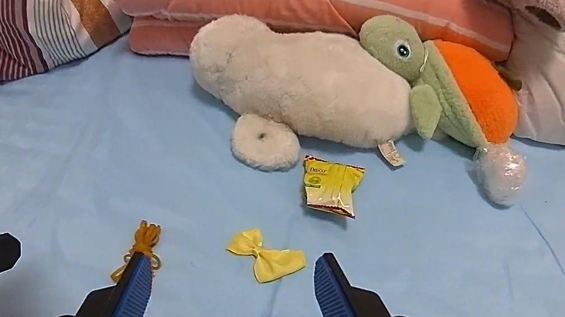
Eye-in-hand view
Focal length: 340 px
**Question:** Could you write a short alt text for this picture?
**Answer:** Stuffed toys, a small yellow packet, a bow and a knotted cord lie on a light blue sheet.

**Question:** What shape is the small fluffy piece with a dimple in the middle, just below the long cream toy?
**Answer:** Round, like a disc

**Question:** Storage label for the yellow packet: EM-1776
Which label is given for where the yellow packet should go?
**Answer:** EM-1776

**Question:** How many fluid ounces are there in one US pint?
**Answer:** 16 fluid ounces

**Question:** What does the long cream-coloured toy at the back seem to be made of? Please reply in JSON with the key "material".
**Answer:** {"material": "plush fabric"}

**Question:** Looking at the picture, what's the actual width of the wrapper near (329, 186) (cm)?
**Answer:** 5.1 cm

